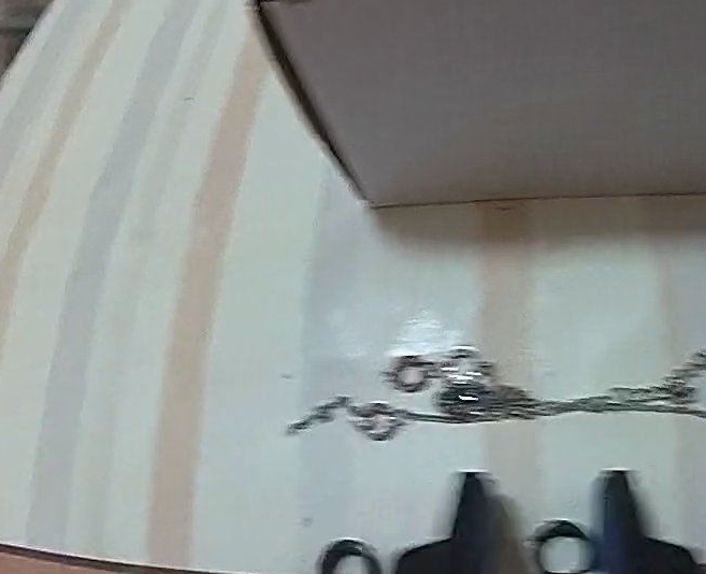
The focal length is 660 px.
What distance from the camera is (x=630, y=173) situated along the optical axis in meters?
0.139

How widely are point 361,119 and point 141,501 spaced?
0.344 feet

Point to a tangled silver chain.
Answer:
[475, 398]

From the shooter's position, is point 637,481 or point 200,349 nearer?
point 637,481

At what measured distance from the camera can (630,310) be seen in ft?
0.442

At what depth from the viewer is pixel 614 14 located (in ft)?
0.326

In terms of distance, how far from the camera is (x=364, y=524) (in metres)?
0.134

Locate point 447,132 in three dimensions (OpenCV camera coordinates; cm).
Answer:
(1.9, -3.3, 13.7)

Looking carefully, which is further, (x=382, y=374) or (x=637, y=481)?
(x=382, y=374)

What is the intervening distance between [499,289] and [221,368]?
71 millimetres

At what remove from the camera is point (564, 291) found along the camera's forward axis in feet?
0.465

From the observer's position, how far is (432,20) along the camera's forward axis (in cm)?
10.9

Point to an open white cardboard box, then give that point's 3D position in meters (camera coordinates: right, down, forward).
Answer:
(687,95), at (0.063, -0.039, 0.113)

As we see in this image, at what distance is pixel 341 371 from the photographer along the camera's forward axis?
15.2 centimetres

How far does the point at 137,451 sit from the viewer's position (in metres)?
0.161

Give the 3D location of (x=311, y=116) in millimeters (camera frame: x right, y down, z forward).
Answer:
(-10, -36, 139)

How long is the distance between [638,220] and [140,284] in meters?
0.136

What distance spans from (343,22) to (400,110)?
0.026 metres

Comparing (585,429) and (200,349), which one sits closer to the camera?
(585,429)
